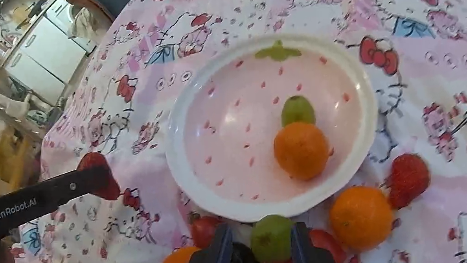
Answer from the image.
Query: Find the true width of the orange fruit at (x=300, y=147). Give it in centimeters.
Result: Approx. 4.4 centimeters
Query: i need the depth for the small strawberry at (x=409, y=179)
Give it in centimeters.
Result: Approx. 14.0 centimeters
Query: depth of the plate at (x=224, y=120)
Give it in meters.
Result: Approx. 0.248 meters
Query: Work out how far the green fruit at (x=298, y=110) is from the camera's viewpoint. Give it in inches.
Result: Approx. 7.6 inches
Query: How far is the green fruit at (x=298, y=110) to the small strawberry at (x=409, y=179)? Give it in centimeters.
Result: Approx. 10.2 centimeters
